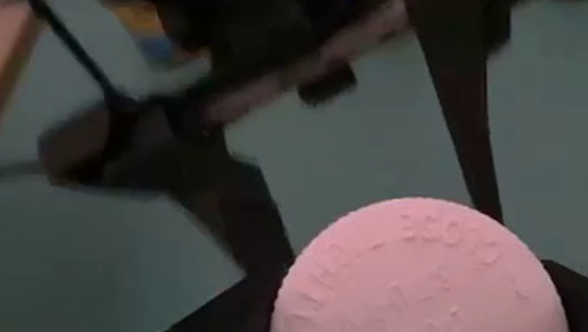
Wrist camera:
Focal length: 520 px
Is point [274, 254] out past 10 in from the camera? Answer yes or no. no
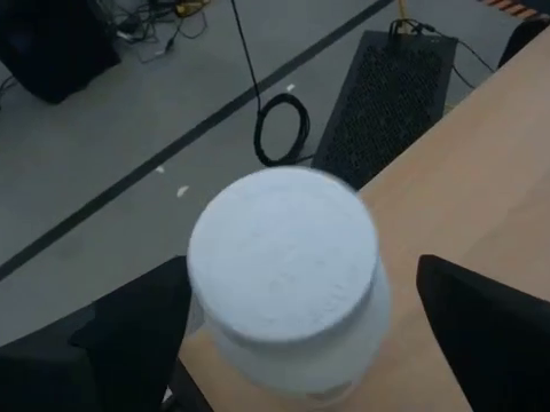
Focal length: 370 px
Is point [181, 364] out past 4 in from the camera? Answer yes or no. yes
